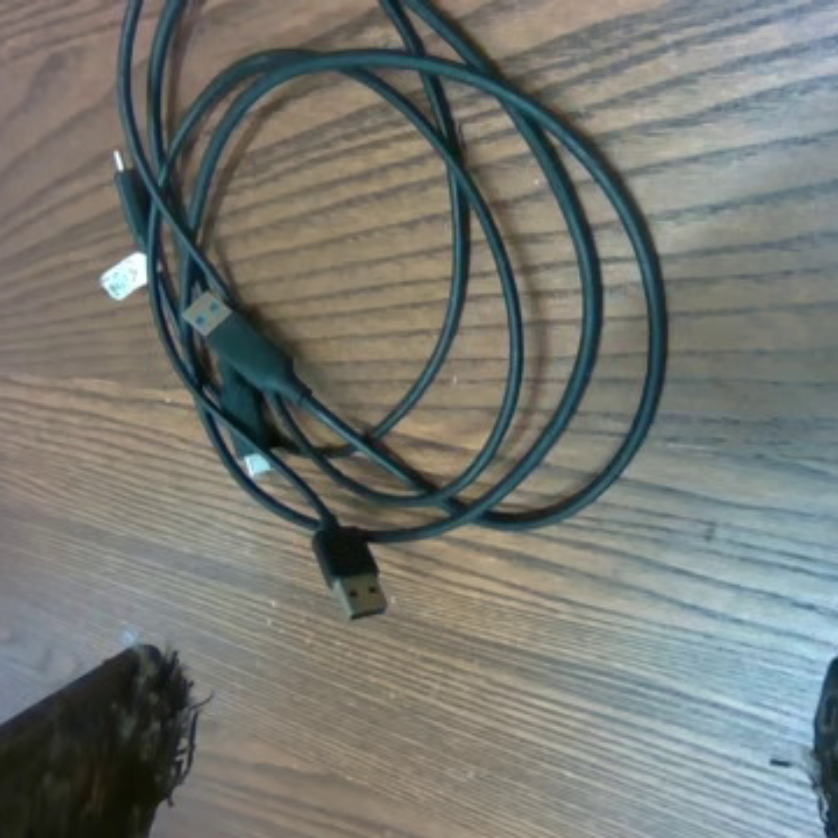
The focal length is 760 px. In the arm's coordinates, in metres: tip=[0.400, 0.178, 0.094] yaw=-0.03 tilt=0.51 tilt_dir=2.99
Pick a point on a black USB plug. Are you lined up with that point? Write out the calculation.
Black USB plug: at (354, 578)
Where the gripper would land: (720, 428)
Gap right in the image ≈ -0.106 m
Gap up in the image ≈ -0.070 m
Image right, in the arm's axes = (cos(yaw), sin(yaw)) = (cos(-0.03), sin(-0.03)) = (1.000, -0.030)
Image up, in the arm's axes = (-sin(yaw), cos(yaw)) = (0.030, 1.000)
Move = gap right * image right + gap up * image up = -0.106 * (1.000, -0.030) + (-0.070) * (0.030, 1.000) = (-0.108, -0.067) m
Target = tip + move = (0.400, 0.178) + (-0.108, -0.067) = (0.292, 0.111) m
Length of the move = sqrt((-0.108)^2 + (-0.067)^2) = 0.127 m
Lined up (within 0.02 m)? 0.127 >= 0.02, so no
